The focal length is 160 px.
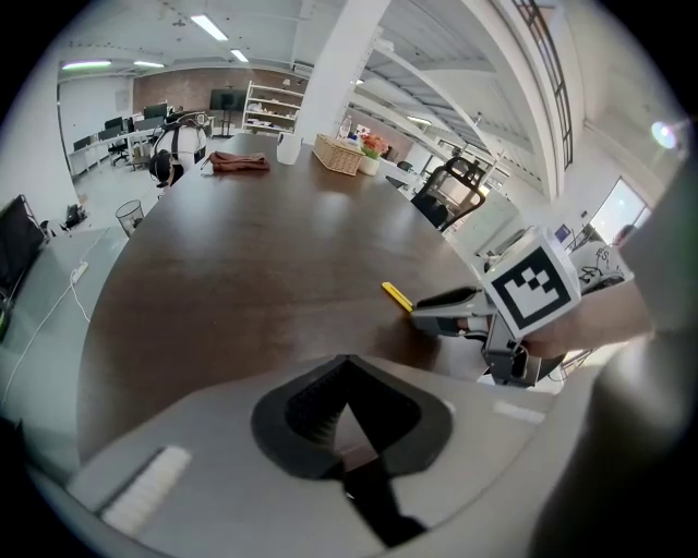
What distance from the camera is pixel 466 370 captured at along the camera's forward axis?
0.213m

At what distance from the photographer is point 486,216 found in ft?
11.377

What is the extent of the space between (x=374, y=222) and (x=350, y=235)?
11.1cm

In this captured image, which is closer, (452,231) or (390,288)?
(390,288)

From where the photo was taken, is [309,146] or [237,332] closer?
[237,332]

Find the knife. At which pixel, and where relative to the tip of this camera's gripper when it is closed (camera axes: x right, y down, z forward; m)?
(397, 293), offset (0.077, -0.030, 0.147)

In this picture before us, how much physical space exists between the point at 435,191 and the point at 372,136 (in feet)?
2.593

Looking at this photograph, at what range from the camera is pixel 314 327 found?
0.582ft

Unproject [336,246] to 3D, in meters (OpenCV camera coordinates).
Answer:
(-0.015, -0.055, 0.278)

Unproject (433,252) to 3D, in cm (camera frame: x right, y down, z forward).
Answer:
(24.5, -7.4, 42.0)

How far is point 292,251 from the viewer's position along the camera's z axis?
9.26 inches

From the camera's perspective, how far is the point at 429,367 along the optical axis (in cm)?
19.4

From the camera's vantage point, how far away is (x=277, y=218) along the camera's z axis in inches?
10.59

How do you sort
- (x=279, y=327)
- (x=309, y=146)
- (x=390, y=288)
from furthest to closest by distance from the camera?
(x=309, y=146) > (x=390, y=288) > (x=279, y=327)

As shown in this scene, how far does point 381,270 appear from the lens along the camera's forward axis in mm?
282

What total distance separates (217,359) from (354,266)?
0.715 feet

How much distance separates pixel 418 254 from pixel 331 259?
235mm

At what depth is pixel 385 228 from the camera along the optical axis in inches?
15.46
